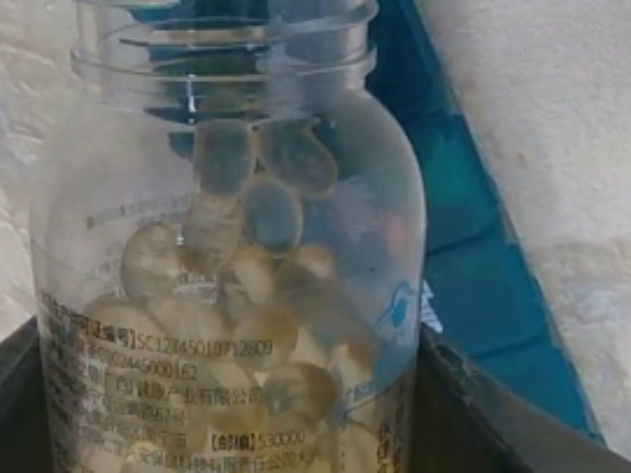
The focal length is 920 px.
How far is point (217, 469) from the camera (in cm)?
10.5
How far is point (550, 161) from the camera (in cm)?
17.3
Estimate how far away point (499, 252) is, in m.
0.157
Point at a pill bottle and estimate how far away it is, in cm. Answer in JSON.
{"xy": [229, 208], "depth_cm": 9.9}
